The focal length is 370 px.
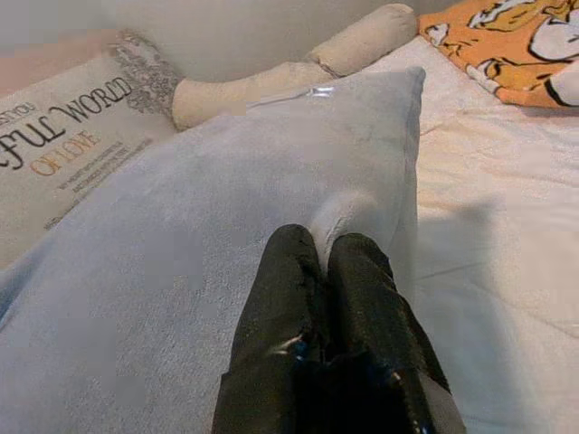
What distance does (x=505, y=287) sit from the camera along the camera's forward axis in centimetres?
26.6

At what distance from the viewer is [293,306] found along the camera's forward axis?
64 mm

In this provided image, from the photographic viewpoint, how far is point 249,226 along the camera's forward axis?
124 mm

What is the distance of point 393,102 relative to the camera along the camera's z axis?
229mm

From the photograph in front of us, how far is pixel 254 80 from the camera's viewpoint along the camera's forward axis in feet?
3.579

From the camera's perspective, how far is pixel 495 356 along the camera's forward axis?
23.3cm

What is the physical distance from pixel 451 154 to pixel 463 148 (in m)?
0.014

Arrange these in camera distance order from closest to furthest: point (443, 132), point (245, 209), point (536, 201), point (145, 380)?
1. point (145, 380)
2. point (245, 209)
3. point (536, 201)
4. point (443, 132)

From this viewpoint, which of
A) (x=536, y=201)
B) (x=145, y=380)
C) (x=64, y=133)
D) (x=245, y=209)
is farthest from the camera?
(x=64, y=133)

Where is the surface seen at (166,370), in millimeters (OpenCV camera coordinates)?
(-32, 40, 94)

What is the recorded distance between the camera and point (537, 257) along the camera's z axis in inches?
10.72

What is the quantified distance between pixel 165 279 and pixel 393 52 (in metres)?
0.966

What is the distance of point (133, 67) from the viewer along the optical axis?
3.582 ft

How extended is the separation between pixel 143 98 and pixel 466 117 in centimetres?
89.3

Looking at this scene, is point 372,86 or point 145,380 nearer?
point 145,380

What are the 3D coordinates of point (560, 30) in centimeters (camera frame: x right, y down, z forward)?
(38.4, -26.2, 51.8)

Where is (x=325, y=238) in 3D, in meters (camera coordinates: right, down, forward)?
(0.009, 0.006, 0.095)

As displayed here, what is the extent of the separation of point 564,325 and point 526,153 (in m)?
0.209

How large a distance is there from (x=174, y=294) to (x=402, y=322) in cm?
7.3

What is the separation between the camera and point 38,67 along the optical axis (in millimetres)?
886

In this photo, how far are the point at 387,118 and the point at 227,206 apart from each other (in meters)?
0.120

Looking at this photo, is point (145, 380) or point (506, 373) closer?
point (145, 380)
